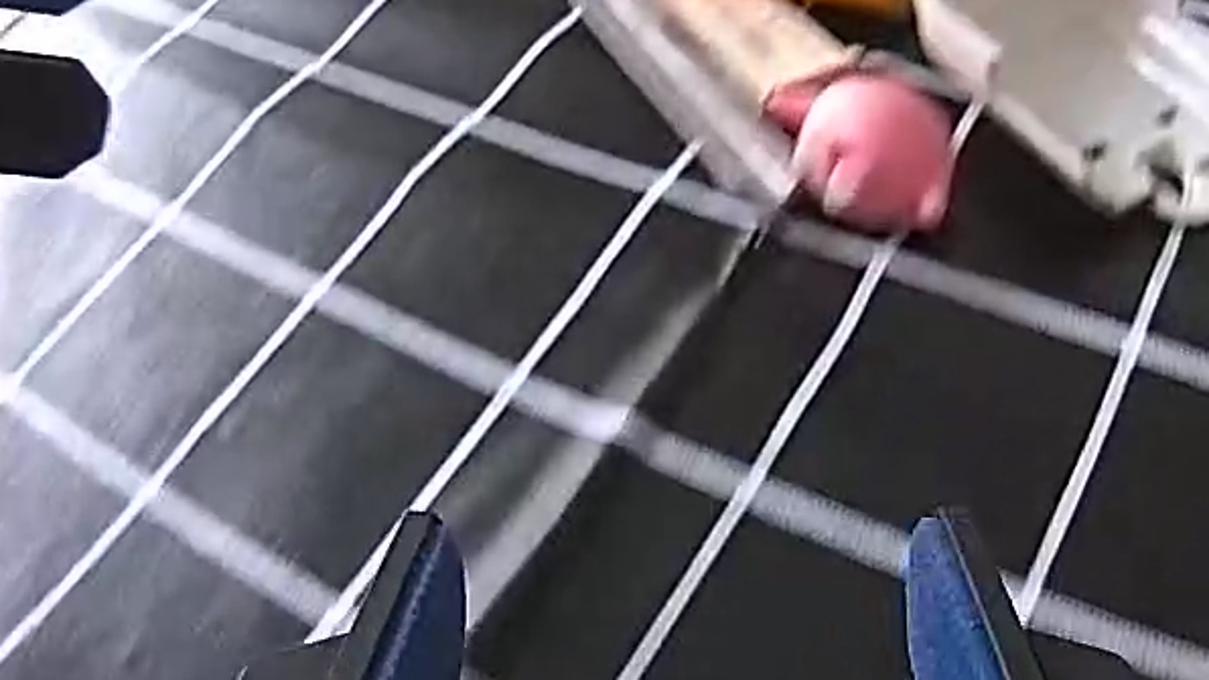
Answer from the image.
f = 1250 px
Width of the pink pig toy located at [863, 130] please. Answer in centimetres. About 2.8 centimetres
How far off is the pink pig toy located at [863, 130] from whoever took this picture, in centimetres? About 21.7 centimetres
